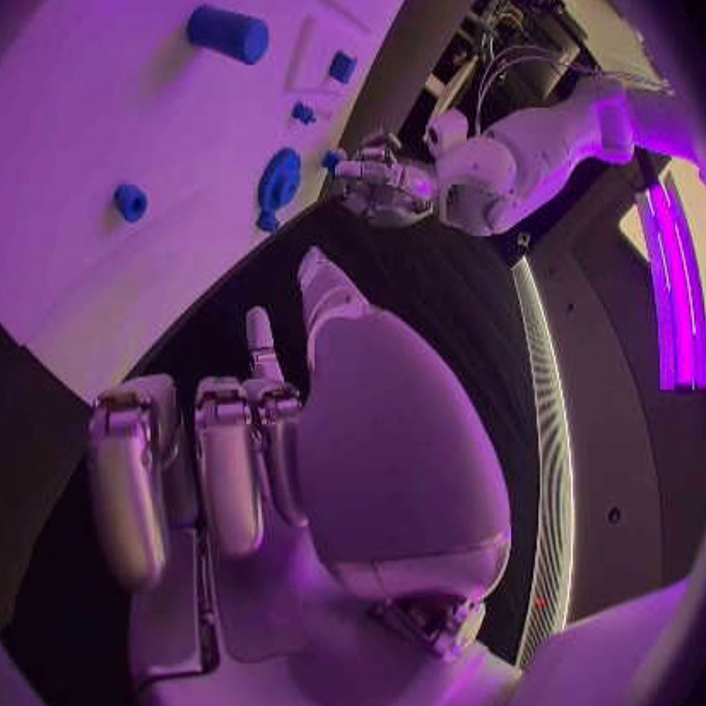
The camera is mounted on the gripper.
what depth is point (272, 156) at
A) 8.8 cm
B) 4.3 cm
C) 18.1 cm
C) 18.1 cm
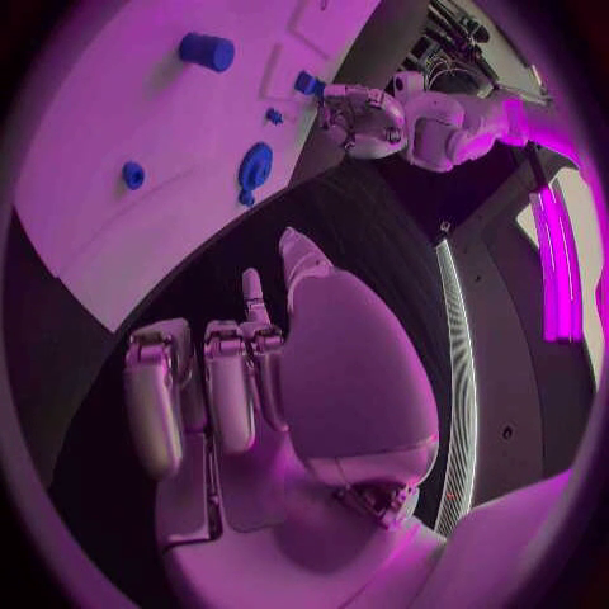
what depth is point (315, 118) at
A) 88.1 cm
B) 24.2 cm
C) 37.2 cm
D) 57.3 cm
B) 24.2 cm
